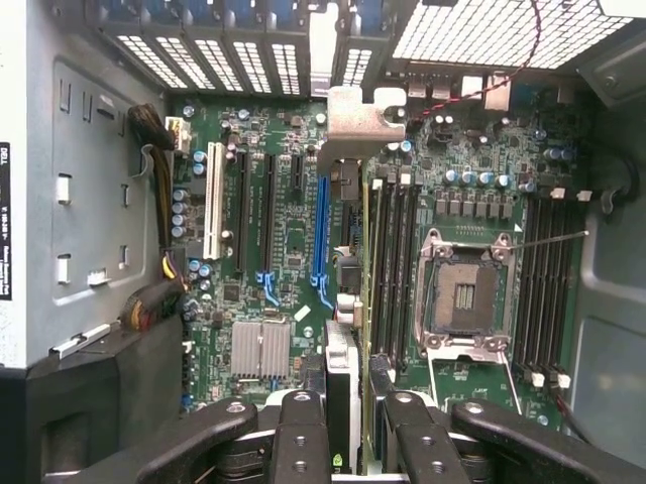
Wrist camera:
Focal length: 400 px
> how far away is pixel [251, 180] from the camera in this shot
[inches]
Around 12.0 in.
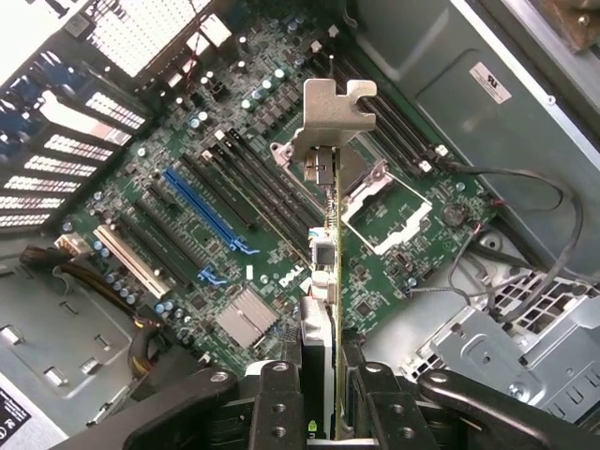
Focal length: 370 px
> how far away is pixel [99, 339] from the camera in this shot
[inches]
Around 11.7 in.
